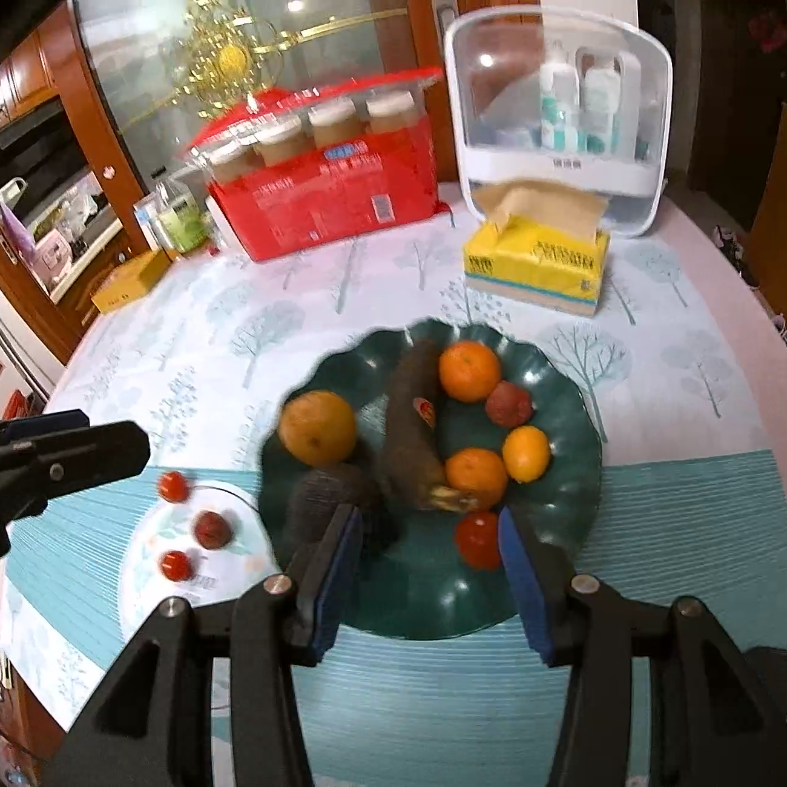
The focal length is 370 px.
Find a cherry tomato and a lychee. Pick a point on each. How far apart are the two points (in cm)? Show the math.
Cherry tomato: at (477, 539), depth: about 20.0 cm
Lychee: at (508, 404), depth: about 24.7 cm
Offset in the image plane: about 8.2 cm
Depth offset = 24.7 - 20.0 = 4.7 cm
Distance = sqrt(offset in the image plane^2 + depth offset^2) = sqrt(8.2^2 + 4.7^2) = 9.5 cm
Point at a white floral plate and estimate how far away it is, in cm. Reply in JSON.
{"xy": [144, 582], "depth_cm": 23.1}
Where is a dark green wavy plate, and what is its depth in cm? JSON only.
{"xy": [574, 424], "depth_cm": 23.8}
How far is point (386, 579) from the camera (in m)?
0.21
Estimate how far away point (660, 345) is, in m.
0.29
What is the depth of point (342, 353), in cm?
29.9
